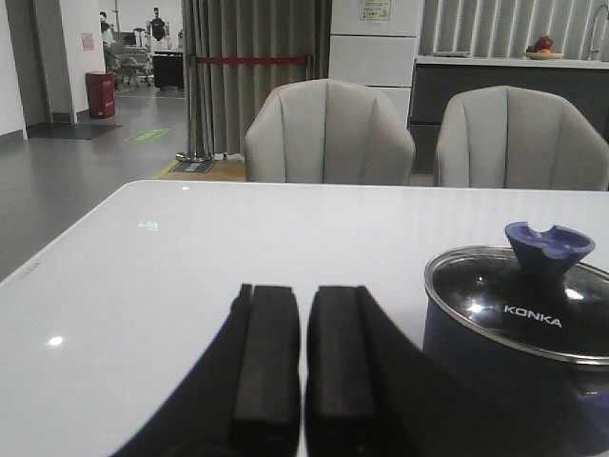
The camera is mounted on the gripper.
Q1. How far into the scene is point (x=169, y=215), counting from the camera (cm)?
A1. approx. 74.6 cm

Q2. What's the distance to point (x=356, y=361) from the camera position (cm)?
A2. approx. 9.1 cm

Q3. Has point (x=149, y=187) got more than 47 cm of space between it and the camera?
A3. yep

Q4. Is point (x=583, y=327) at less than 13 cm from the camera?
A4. nope

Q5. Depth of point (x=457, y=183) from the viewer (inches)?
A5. approx. 51.4 in

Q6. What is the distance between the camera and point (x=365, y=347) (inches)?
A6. approx. 3.7 in

